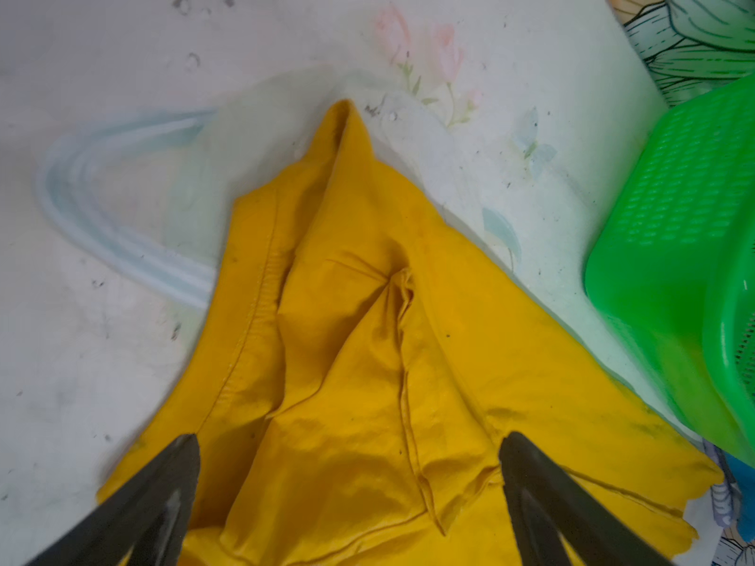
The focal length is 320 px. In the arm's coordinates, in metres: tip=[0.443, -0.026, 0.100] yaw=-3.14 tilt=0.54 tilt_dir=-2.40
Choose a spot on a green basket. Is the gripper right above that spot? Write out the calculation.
Green basket: pixel (700, 266)
Going straight down, the gripper lands at: (290, 365)
Offset right in the picture ≈ 0.234 m
Offset up in the picture ≈ 0.043 m
Picture right, in the arm's axes = (cos(yaw), sin(yaw)) = (cos(-3.14), sin(-3.14)) = (-1.000, -0.002)
Picture up, in the arm's axes = (-sin(yaw), cos(yaw)) = (0.002, -1.000)
Move = offset right × picture right + offset up × picture up = 0.234 × (-1.000, -0.002) + 0.043 × (0.002, -1.000) = (-0.234, -0.043) m
New position = tip + move = (0.443, -0.026) + (-0.234, -0.043) = (0.209, -0.069) m
Length of the move = √((-0.234)² + (-0.043)²) = 0.238 m
Lined up (within 0.02 m)? 0.238 ≥ 0.02, so no
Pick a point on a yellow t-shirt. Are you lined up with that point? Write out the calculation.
Yellow t-shirt: pixel (377, 356)
Going straight down, the gripper lands at: (290, 365)
Offset right in the picture ≈ 0.056 m
Offset up in the picture ≈ -0.008 m (measured parallel to the ground, though from here the point appears above the landing spot)
Picture right, in the arm's axes = (cos(yaw), sin(yaw)) = (cos(-3.14), sin(-3.14)) = (-1.000, -0.002)
Picture up, in the arm's axes = (-sin(yaw), cos(yaw)) = (0.002, -1.000)
Move = offset right × picture right + offset up × picture up = 0.056 × (-1.000, -0.002) + (-0.008) × (0.002, -1.000) = (-0.056, 0.008) m
New position = tip + move = (0.443, -0.026) + (-0.056, 0.008) = (0.387, -0.018) m
Length of the move = √((-0.056)² + 0.008²) = 0.057 m
Lined up (within 0.02 m)? 0.057 ≥ 0.02, so no
